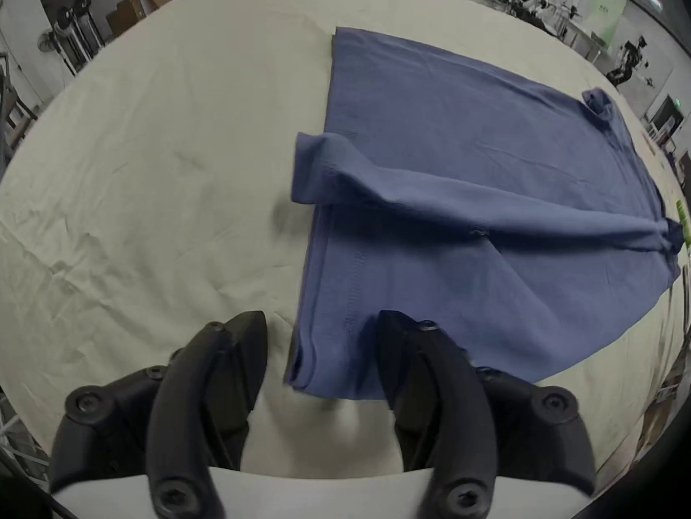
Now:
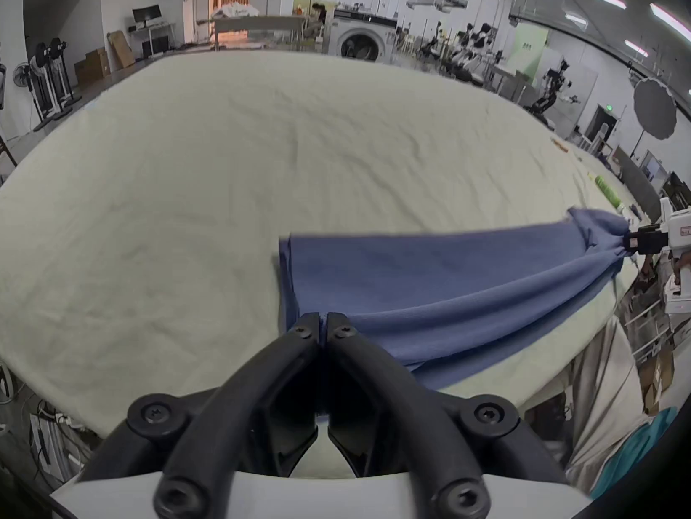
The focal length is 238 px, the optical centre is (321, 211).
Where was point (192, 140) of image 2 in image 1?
[144, 128]
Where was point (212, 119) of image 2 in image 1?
[183, 84]
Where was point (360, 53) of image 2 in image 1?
out of view
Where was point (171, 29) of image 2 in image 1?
out of view
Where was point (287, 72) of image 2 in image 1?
out of view
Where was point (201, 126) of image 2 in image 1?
[164, 98]
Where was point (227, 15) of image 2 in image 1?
out of view
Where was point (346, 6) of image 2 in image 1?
out of view
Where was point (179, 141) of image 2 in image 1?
[129, 132]
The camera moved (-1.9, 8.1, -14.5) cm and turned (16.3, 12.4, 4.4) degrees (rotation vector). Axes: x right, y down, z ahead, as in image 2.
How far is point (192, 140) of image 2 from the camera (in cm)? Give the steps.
Match in image 1: (144, 128)
Lens distortion: too large to triangulate
Depth ≈ 28.5 cm
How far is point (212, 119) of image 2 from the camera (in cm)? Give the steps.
Match in image 1: (183, 84)
Lens distortion: too large to triangulate
Depth ≈ 33.2 cm
